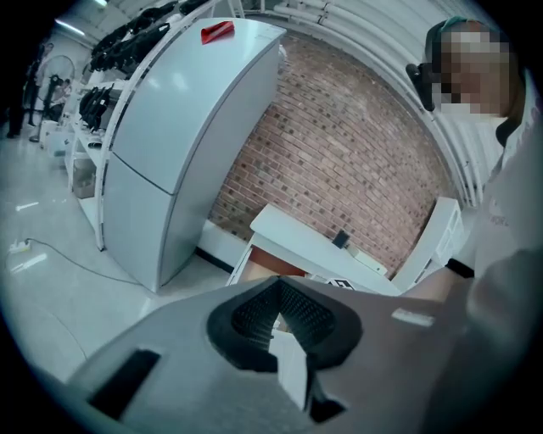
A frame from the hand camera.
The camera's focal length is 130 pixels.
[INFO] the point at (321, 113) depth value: 844 millimetres
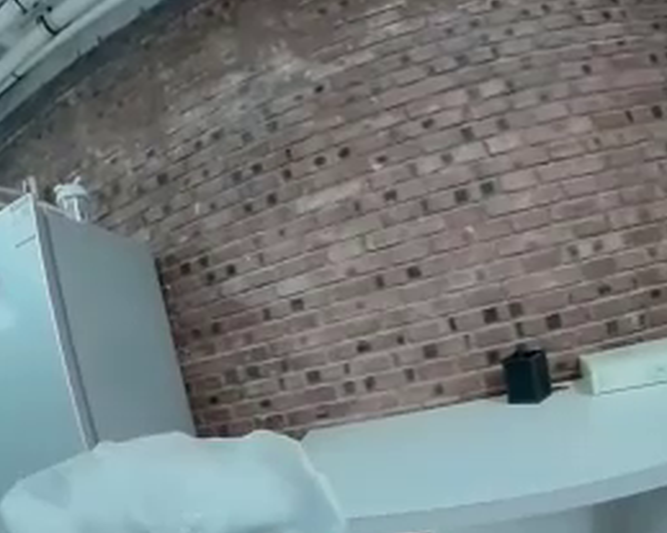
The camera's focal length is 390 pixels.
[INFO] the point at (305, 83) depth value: 1330 millimetres
